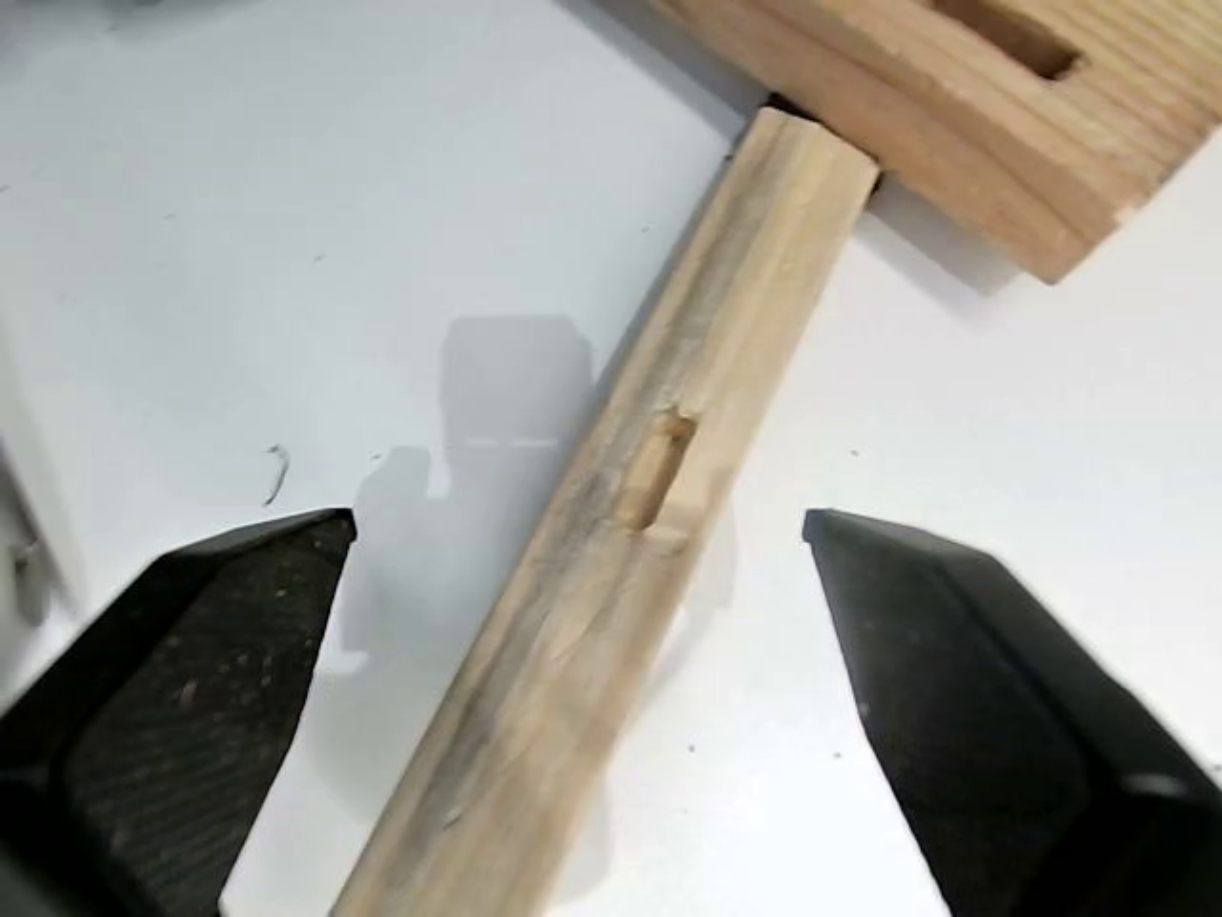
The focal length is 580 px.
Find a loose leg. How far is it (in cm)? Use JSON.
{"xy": [631, 553], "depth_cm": 12.8}
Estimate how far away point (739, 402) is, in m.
0.139
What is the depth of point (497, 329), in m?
0.171
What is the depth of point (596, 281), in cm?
16.8
